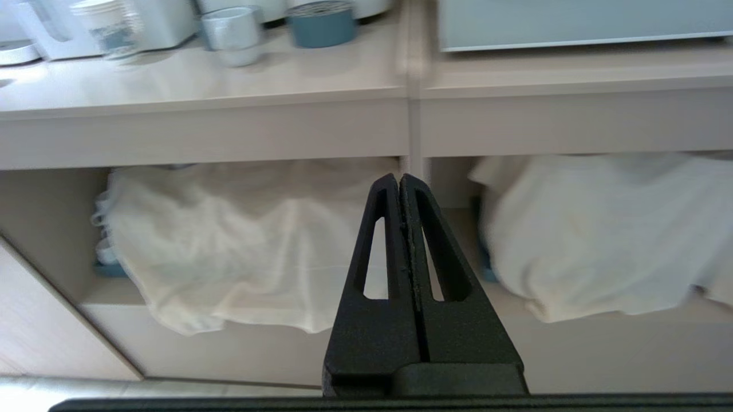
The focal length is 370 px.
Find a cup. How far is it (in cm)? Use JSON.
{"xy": [233, 36], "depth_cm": 54.8}
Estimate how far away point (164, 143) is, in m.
0.552
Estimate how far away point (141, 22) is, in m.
0.683
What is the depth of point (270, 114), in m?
0.503
